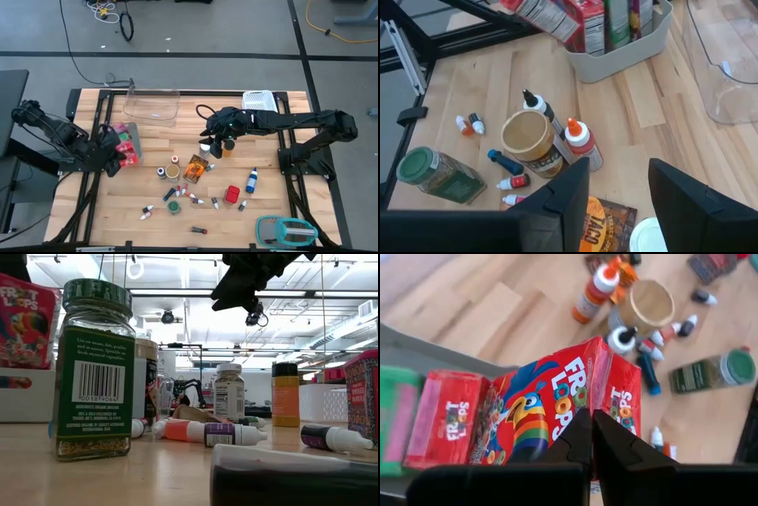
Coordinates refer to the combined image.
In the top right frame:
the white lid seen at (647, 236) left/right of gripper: Right
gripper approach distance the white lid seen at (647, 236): 5.0 centimeters
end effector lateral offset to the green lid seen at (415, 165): Left by 23.2 centimeters
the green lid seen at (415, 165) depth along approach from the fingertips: 13.8 centimeters
